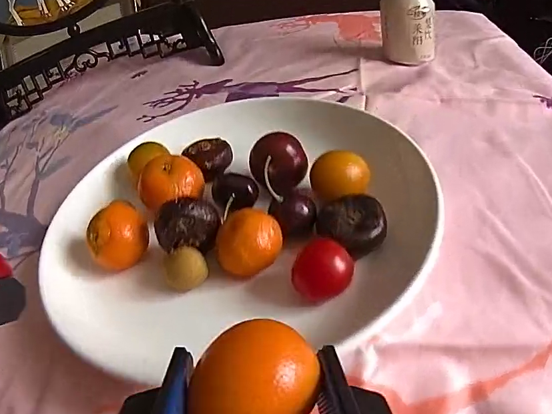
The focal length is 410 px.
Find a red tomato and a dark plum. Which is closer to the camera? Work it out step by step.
Red tomato: at (324, 266), depth ≈ 19.8 cm
Dark plum: at (354, 221), depth ≈ 21.9 cm
Comparison: 19.8 < 21.9
Answer: red tomato
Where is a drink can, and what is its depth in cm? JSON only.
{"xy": [409, 10], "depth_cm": 36.8}
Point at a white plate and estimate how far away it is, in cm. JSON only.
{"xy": [123, 320], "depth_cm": 22.8}
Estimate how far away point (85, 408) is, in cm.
20.0
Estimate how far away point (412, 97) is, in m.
0.336
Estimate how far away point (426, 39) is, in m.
0.392
